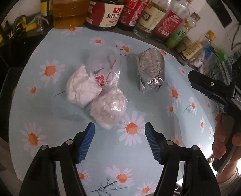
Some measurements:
**what depth is pixel (165, 156) at**
5.9 centimetres

**depth from camera for pixel (116, 29)**
24.5 centimetres

**Camera-to-daisy-print cloth @ (120, 159) range?**
13.8 centimetres

**Camera distance of pixel (152, 133)?**
8.9 centimetres

**What's the depth to pixel (79, 157)?**
6.1 centimetres

